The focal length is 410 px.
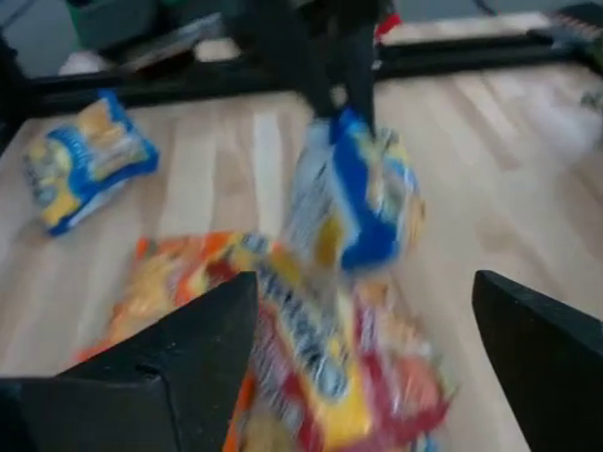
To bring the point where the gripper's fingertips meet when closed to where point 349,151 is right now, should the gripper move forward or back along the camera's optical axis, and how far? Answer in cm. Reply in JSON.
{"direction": "forward", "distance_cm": 5.1}

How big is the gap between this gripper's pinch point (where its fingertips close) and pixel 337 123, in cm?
8.6

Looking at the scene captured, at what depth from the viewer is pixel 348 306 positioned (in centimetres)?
23.6

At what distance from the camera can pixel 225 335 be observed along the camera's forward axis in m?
0.09

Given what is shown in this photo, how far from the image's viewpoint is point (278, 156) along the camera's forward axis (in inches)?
16.95

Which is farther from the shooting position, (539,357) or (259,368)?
(259,368)

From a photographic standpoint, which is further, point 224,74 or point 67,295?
point 224,74

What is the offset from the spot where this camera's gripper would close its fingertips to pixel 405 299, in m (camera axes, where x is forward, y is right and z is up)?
(0.187, 0.056, -0.035)

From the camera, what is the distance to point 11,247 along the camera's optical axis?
0.37 m

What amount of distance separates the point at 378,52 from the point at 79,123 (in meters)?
0.37

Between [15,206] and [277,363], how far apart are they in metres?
0.34

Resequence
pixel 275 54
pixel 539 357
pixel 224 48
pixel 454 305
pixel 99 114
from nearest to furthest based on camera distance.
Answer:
pixel 539 357 < pixel 275 54 < pixel 454 305 < pixel 99 114 < pixel 224 48

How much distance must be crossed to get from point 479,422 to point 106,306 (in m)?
0.27

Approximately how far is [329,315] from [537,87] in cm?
44.8

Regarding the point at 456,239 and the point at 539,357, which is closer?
the point at 539,357

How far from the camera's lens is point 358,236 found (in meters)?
0.15

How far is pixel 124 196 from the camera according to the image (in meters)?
0.40

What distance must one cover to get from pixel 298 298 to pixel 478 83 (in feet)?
1.39

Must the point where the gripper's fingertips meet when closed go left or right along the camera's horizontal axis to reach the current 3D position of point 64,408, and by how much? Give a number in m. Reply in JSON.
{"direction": "left", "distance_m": 0.044}

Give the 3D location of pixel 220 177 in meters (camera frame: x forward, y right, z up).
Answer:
(0.412, -0.078, 0.047)

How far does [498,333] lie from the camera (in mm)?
90

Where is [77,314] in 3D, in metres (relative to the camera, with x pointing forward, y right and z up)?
(0.313, -0.162, -0.065)

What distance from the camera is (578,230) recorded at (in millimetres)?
324

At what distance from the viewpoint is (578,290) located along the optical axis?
28.5 centimetres

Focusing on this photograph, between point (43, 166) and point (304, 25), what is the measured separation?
33.3cm

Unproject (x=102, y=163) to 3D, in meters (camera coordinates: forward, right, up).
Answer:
(0.382, -0.176, 0.055)

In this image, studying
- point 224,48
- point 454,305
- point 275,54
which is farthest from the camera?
point 224,48
